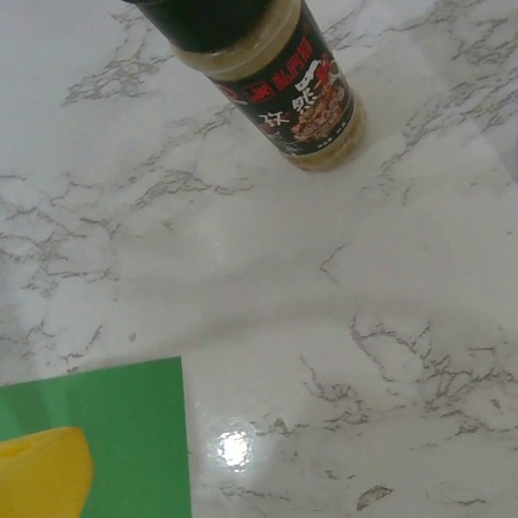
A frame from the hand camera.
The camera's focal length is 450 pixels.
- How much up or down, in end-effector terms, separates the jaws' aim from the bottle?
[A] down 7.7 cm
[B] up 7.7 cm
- [B] up 7.7 cm
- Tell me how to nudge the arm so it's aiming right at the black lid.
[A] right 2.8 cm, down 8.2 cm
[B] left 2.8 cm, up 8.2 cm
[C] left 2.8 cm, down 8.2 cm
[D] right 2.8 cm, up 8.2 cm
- [B] left 2.8 cm, up 8.2 cm
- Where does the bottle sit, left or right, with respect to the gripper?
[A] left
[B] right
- [A] left
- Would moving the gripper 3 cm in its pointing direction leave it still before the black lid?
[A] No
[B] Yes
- [B] Yes
